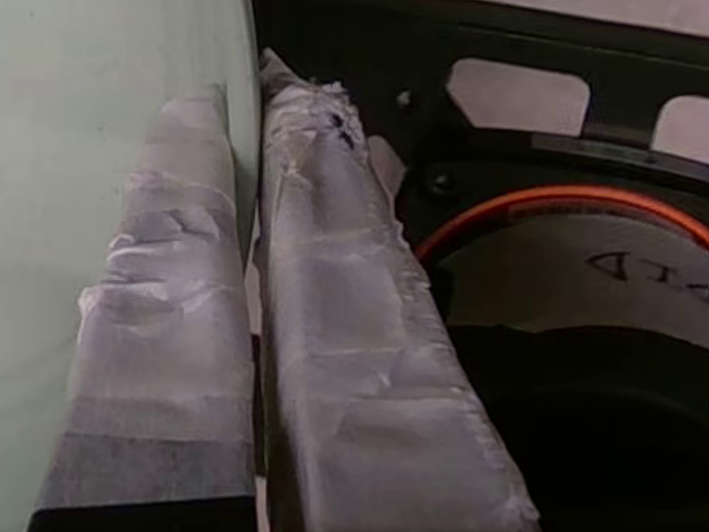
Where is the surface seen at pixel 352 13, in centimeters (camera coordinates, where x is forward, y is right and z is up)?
(25.7, -0.1, 6.5)

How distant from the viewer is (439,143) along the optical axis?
10.29 inches

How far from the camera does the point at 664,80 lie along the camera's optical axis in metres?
0.254

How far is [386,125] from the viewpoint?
0.876ft

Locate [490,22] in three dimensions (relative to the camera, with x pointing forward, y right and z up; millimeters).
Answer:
(257, 33, 61)

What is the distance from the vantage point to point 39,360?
188mm

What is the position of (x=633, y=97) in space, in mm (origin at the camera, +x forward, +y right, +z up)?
(257, 66, 42)

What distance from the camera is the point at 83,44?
0.151m

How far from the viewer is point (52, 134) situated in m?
0.164

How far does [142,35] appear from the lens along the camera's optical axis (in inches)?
5.71

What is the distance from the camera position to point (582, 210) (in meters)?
0.245

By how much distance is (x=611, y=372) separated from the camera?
7.80 inches
